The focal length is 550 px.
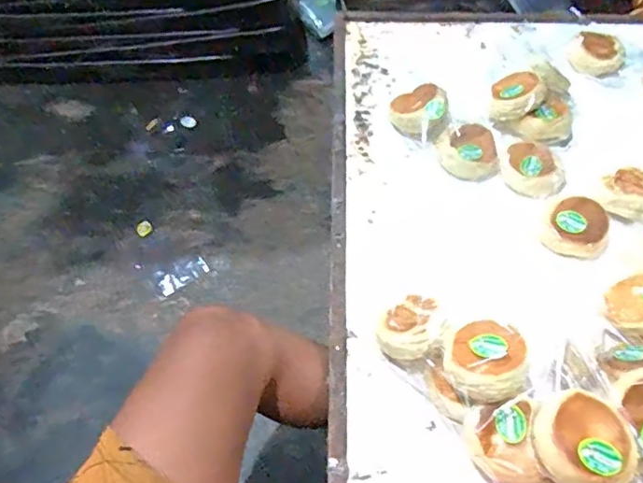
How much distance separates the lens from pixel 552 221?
0.753m

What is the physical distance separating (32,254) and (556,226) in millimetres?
1043

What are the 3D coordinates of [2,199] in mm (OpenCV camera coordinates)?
(-766, -101, 1339)

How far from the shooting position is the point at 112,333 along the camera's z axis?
3.499 feet

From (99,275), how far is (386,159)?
26.45 inches

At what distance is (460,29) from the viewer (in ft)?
3.381

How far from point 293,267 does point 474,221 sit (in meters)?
0.407

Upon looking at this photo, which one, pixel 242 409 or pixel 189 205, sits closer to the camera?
pixel 242 409

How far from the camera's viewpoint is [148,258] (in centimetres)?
115.5

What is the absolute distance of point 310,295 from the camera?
101.7cm

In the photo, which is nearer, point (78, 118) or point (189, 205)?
point (189, 205)

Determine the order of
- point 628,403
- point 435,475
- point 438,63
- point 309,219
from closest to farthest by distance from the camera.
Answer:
point 628,403 → point 435,475 → point 438,63 → point 309,219

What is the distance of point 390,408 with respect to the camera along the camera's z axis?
0.644 meters

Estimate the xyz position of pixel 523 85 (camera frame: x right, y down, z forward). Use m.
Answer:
(0.327, -0.252, 0.875)

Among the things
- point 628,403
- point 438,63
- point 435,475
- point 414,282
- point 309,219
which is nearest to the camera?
point 628,403

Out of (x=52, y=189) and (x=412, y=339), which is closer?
(x=412, y=339)

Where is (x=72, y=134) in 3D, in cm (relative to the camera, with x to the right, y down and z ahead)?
(-63.0, -26.9, 140.7)

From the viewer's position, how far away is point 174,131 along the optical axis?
1331 millimetres

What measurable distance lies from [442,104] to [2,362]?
93.9 cm

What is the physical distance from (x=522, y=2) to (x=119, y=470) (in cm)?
144.2

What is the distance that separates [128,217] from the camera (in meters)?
1.253

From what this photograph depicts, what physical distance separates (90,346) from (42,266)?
0.236 m

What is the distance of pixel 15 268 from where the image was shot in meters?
1.166
